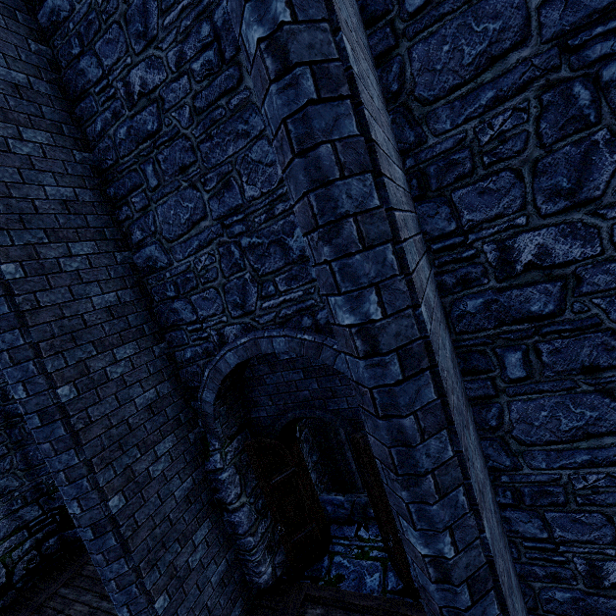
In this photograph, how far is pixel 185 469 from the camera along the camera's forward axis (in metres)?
4.80

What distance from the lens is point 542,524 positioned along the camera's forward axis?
3.40 metres

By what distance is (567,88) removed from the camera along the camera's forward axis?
2468mm

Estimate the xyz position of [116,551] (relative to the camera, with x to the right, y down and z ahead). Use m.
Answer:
(-2.33, 2.96, 3.82)

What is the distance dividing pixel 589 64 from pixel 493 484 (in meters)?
3.97

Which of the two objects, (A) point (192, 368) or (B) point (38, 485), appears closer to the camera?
(A) point (192, 368)

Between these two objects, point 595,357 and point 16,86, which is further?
point 16,86

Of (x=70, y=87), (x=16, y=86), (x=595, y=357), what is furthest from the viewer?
(x=70, y=87)

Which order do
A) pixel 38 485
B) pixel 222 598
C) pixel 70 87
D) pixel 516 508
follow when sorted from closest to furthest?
1. pixel 516 508
2. pixel 70 87
3. pixel 222 598
4. pixel 38 485

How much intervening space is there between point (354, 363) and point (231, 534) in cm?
504

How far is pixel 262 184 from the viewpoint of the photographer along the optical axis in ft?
12.1

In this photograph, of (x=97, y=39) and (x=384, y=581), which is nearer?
(x=97, y=39)

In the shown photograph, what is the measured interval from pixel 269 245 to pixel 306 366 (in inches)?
79.4

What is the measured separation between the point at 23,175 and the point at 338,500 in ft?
25.2

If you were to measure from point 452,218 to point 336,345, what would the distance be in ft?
6.00

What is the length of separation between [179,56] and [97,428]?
15.1 ft

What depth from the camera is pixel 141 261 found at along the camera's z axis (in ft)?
15.7

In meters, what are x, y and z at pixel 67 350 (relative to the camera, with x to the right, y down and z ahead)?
(-2.91, 0.51, 3.79)

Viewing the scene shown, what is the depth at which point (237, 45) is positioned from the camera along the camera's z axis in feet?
11.1

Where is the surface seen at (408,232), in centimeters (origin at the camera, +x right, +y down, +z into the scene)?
(67, -50, 210)

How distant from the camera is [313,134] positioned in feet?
5.10

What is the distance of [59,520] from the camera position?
7.97 m

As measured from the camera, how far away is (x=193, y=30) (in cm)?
355
